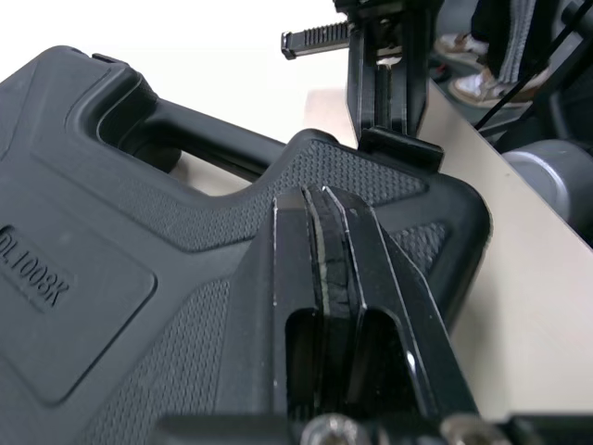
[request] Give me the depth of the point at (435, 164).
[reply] Approximately 13.1 cm.
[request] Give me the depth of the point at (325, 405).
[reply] Approximately 6.3 cm.
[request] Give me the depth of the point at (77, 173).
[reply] Approximately 14.9 cm.
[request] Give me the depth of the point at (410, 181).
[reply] Approximately 11.5 cm.
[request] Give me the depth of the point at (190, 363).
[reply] Approximately 9.3 cm.
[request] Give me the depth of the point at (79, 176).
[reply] Approximately 14.8 cm.
